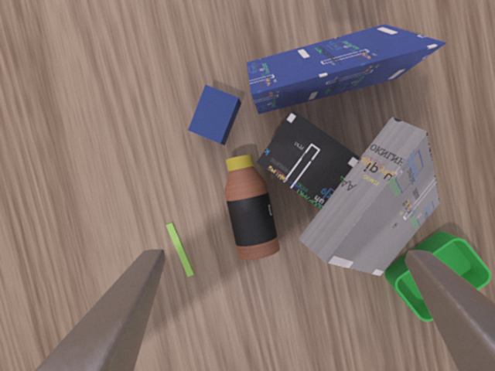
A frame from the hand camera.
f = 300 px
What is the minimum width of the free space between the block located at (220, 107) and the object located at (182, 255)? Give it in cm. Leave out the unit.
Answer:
11.3
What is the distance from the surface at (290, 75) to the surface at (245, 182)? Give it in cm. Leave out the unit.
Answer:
11.4
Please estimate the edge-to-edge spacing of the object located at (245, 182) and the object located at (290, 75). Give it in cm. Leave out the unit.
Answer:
4.8
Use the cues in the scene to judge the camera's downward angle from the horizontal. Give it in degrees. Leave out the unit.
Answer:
83
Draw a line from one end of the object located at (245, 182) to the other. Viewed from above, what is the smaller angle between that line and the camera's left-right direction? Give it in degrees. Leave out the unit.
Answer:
78
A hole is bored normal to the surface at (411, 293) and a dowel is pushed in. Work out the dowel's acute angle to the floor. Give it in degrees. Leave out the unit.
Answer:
90
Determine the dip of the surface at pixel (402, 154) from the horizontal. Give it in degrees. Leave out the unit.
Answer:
35
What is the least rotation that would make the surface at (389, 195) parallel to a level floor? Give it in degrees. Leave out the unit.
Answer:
54
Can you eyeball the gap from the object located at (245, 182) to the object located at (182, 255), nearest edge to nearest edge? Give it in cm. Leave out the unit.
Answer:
6.9
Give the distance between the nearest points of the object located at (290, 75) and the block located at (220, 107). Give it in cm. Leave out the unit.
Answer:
1.6
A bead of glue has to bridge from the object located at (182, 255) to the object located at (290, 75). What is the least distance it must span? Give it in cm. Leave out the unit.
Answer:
16.9
